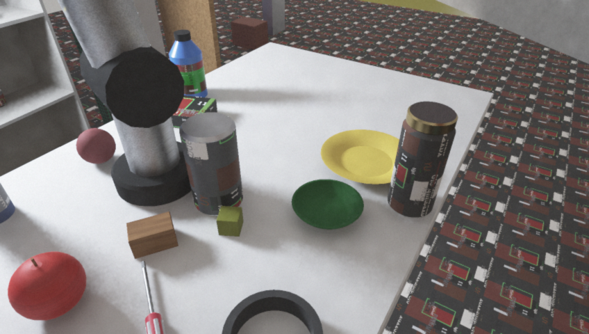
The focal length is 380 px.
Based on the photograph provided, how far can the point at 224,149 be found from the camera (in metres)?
0.44

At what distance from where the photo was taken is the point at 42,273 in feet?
1.16

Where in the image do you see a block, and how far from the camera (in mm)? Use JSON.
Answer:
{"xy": [230, 221], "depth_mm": 453}

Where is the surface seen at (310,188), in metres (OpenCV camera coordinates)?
(0.023, 0.029, 0.520)

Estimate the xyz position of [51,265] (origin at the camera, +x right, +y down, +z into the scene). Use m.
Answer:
(-0.233, 0.094, 0.360)

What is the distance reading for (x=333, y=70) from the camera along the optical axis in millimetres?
875

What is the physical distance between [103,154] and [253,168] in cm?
22.4

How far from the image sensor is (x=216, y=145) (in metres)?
0.43

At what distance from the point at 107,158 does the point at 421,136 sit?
45.3 centimetres

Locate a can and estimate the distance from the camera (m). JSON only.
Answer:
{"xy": [212, 161], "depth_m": 0.440}

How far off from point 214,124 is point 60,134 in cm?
153.7

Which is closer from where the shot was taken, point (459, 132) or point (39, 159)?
point (39, 159)

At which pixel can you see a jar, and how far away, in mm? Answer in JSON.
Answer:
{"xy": [421, 158], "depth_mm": 432}

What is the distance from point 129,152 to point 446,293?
4.330 feet

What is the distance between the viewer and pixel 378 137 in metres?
0.62

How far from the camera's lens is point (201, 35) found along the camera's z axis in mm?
2010

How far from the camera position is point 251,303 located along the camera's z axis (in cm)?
36.8

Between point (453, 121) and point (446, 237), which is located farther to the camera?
point (446, 237)

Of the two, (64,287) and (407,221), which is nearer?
(64,287)

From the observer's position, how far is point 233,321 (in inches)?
13.89
